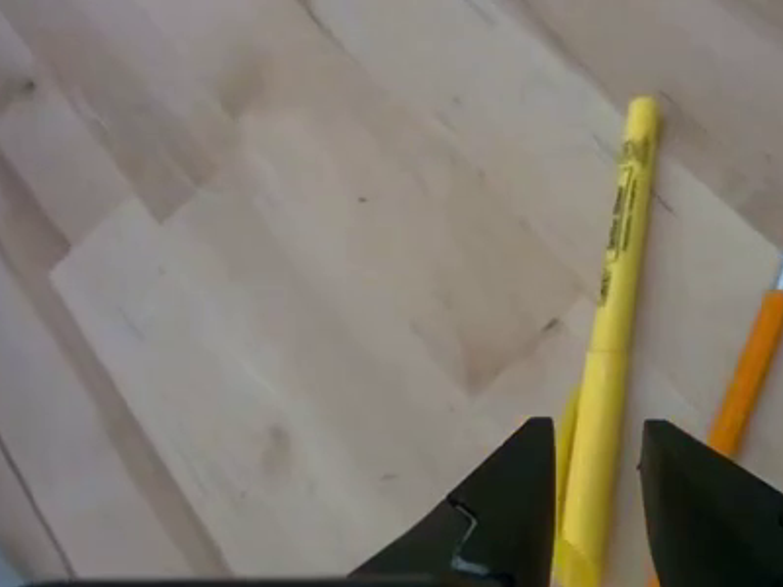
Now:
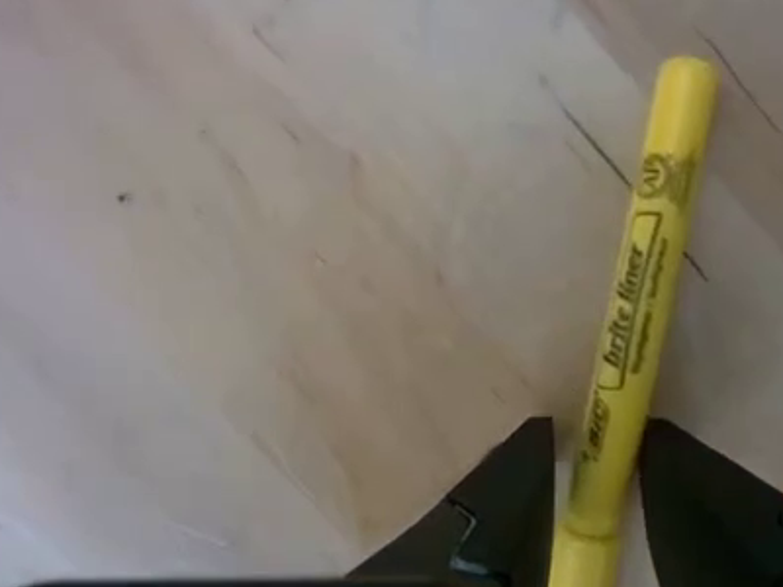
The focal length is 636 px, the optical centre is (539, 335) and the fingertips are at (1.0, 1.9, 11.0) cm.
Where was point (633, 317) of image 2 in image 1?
[620, 222]
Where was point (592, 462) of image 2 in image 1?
[602, 308]
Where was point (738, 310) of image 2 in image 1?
[696, 229]
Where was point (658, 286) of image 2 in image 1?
[633, 204]
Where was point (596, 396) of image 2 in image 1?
[604, 270]
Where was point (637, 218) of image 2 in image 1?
[620, 173]
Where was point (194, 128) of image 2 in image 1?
[400, 161]
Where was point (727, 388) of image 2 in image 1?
[697, 276]
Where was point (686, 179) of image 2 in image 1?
[644, 150]
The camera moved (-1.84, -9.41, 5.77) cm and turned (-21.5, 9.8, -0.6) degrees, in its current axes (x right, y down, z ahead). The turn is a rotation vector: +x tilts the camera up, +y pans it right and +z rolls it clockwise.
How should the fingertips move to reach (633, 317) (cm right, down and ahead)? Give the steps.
In image 1: (620, 222)
Lens distortion: small
With the camera's turn undone = (620, 222) rotated by (21.5, -9.8, 0.6) degrees = (516, -54)
Parallax in y = -54 - 317 = -371 px
Pixels from centre = -54 - 335 = -389 px
Depth = (focal length * move down - pixels from centre * move ahead) / parallax = (636 * (-9.41) - (-389) * 5.77) / (-371) = (-5984.76 - (-2244.53)) / (-371) = -3740.23 / (-371) = 10.1 cm
Right of the camera = (x - centre x) * depth / focal length = (633 - 539) * 10.1 / 636 = 1.5 cm
Down from the camera = (y - centre y) * depth / focal length = (317 - 335) * 10.1 / 636 = -0.3 cm
Offset = (right, down, depth) - fingertips = (1.5, -0.3, 10.1) - (1.0, 1.9, 11.0) = (0.5, -2.2, -0.9) cm
Between the fingers? no
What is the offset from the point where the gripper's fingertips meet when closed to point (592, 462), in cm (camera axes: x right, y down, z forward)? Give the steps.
In image 1: (602, 308)
Lens distortion: small
With the camera's turn undone = (602, 308) rotated by (21.5, -9.8, 0.6) degrees = (494, 53)
Parallax in y = 53 - 462 = -409 px
Pixels from centre = 53 - 335 = -282 px
Depth = (focal length * move down - pixels from centre * move ahead) / parallax = (636 * (-9.41) - (-282) * 5.77) / (-409) = (-5984.76 - (-1627.14)) / (-409) = -4357.62 / (-409) = 10.7 cm
Right of the camera = (x - centre x) * depth / focal length = (592 - 539) * 10.7 / 636 = 0.9 cm
Down from the camera = (y - centre y) * depth / focal length = (462 - 335) * 10.7 / 636 = 2.1 cm
Offset = (right, down, depth) - fingertips = (0.9, 2.1, 10.7) - (1.0, 1.9, 11.0) = (-0.1, 0.2, -0.3) cm
Between the fingers? yes
